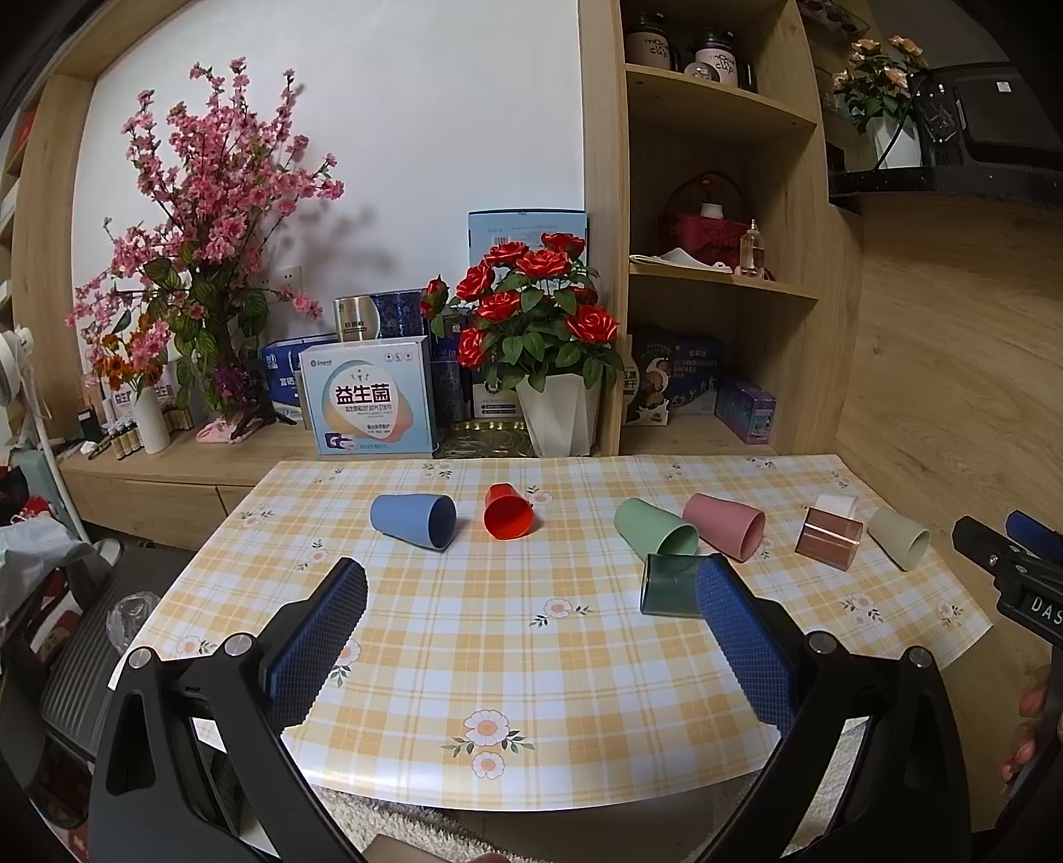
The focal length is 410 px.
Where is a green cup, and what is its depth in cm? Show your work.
Pixel: (651, 528)
Edge pixels: (643, 560), (665, 510)
Span in pixels = √((665 − 643)² + (560 − 510)²) = 55 px
Real span ≈ 6.6 cm
Distance = focal length × real span ÷ span in pixels = 410 × 6.6 ÷ 55 = 49.2 cm
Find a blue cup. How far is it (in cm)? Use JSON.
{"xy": [422, 520], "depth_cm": 49.2}
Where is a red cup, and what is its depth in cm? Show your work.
Pixel: (507, 514)
Edge pixels: (483, 511), (532, 511)
Span in pixels = 532 − 483 = 49 px
Real span ≈ 6.7 cm
Distance = focal length × real span ÷ span in pixels = 410 × 6.7 ÷ 49 = 56.1 cm
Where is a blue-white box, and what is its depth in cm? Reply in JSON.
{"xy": [367, 391], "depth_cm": 79.2}
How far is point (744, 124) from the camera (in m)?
0.588
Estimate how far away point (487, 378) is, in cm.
69.5
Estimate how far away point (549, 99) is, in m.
0.773
